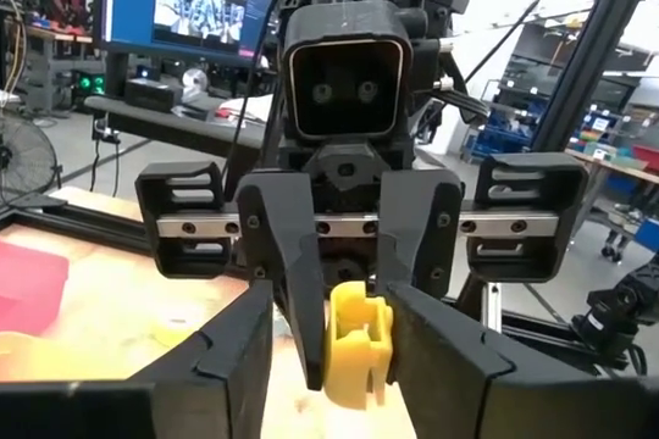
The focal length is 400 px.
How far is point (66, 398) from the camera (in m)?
0.035
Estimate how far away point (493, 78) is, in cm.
479.7
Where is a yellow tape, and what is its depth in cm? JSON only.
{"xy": [359, 343], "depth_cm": 9.1}
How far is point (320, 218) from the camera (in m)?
0.171
